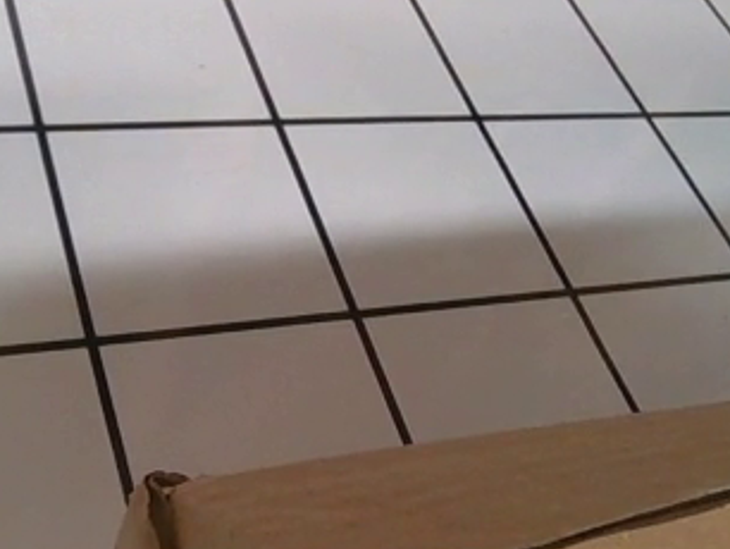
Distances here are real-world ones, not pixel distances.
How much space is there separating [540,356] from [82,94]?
0.21 metres

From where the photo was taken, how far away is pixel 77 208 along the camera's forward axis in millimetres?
343

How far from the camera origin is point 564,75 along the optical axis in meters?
0.50

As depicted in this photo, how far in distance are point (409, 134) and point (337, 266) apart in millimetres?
90

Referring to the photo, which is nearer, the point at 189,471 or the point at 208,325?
the point at 189,471

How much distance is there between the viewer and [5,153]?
348mm

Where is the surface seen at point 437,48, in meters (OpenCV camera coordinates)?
(0.033, -0.107, 0.480)

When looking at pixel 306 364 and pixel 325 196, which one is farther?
pixel 325 196

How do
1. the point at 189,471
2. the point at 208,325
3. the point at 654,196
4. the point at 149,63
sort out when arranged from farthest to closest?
the point at 654,196
the point at 149,63
the point at 208,325
the point at 189,471

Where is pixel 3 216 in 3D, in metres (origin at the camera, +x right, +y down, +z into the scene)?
(-0.129, -0.021, 0.330)

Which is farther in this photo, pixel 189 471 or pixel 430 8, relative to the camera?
pixel 430 8

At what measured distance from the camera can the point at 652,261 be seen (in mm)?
433

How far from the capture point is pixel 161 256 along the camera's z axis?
13.48 inches

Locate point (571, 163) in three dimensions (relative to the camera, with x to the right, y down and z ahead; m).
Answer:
(0.093, -0.049, 0.456)

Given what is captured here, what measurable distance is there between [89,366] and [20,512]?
5.7 cm

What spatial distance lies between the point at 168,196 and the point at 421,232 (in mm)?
104

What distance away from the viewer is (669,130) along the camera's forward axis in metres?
0.50

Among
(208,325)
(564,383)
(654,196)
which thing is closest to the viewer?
(208,325)

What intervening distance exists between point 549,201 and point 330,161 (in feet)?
0.33

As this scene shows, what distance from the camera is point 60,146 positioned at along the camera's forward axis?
1.179ft

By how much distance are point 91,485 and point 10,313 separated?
0.07m

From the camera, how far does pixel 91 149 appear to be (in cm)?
36.4

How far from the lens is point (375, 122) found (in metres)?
0.43
